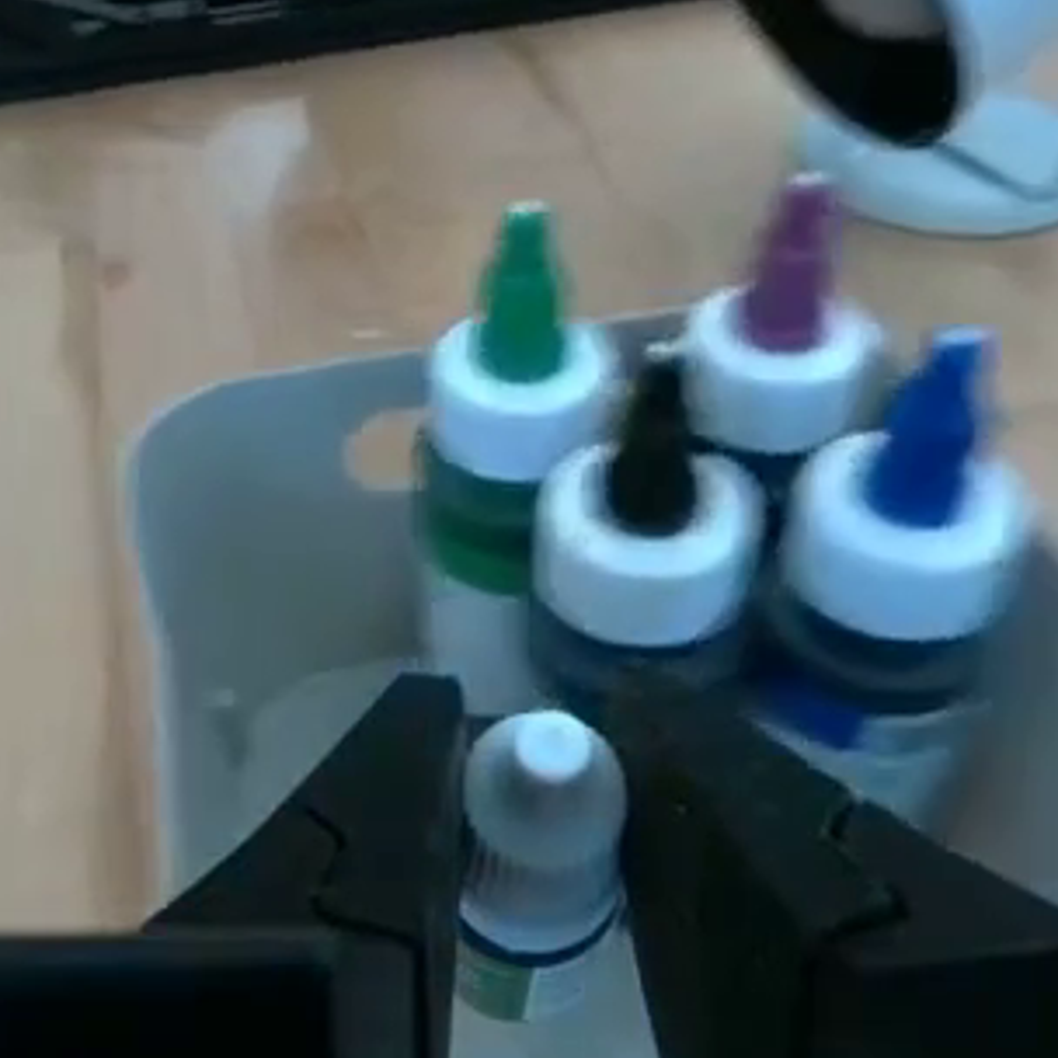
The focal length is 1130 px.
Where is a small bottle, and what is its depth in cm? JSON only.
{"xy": [917, 509], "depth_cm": 14.2}
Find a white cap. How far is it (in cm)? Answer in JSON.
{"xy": [910, 586], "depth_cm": 14.0}
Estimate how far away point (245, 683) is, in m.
0.23
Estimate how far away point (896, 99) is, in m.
0.35
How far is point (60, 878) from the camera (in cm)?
22.2
